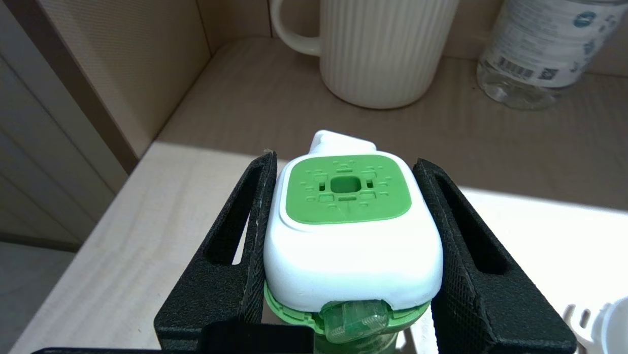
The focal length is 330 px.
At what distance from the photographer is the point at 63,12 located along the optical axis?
15.2 cm

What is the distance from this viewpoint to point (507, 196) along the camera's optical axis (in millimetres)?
203

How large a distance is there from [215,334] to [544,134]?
26.3cm

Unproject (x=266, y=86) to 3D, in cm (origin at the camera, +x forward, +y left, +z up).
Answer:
(26.2, 3.8, 7.1)

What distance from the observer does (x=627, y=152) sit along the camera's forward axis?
22.9cm

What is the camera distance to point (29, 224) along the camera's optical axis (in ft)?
2.959

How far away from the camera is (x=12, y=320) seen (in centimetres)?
87.9

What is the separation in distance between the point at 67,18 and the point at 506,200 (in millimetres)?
254

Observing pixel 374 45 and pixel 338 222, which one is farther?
pixel 374 45

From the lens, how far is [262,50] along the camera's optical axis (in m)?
0.291

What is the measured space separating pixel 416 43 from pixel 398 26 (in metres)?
0.019

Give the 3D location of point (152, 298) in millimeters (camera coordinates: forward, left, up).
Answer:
(163, 80, -60)

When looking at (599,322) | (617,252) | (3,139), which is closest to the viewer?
(599,322)

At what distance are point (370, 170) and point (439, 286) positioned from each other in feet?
0.124

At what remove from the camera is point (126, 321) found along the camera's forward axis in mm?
156

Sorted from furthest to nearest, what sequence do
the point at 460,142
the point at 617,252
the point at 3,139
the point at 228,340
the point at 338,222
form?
the point at 3,139
the point at 460,142
the point at 617,252
the point at 338,222
the point at 228,340

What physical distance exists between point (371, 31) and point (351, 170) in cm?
13.9

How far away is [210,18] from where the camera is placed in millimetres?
283

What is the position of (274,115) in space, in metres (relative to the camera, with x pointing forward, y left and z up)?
(0.243, 0.029, 0.045)

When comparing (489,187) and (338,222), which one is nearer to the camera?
(338,222)

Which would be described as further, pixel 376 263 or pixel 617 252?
pixel 617 252

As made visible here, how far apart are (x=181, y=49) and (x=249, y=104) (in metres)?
0.064

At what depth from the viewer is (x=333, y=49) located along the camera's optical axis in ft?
0.761
